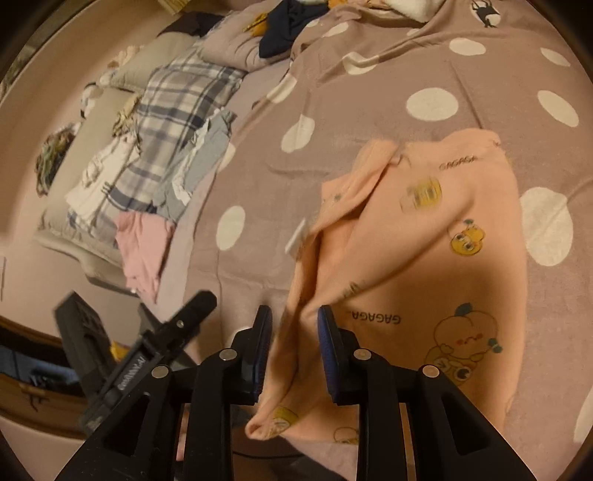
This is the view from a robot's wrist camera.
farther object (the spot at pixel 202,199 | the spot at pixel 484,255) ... the spot at pixel 202,199
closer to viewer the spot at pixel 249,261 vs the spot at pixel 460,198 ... the spot at pixel 460,198
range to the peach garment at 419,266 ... 12.3cm
